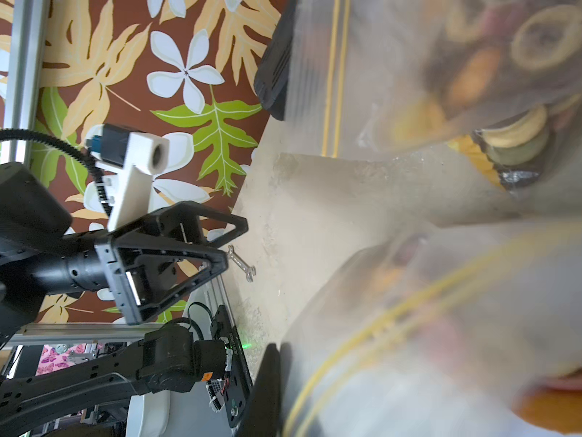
Question: The point at column 252, row 317 — depth? (in cm) No need to be exact.
Answer: 44 cm.

Question: I want to know how far the point at column 132, row 166 is from the camera. (in cm) No need to be exact.
Answer: 20 cm.

Question: What's the straight distance from the point at column 412, row 158 over to the point at column 82, row 330? (in cm) No need to be exact.
Answer: 82 cm.

Question: depth from camera for the point at column 263, row 374
(in cm) No need to be exact.
Answer: 8 cm.

Question: closer to camera: the point at column 82, row 330 or the point at column 412, row 158?
Answer: The point at column 412, row 158.

Question: How far apart, point to point, are the point at column 79, row 141 and the point at column 132, row 166? (in cm) No need to be exact.
Answer: 38 cm.

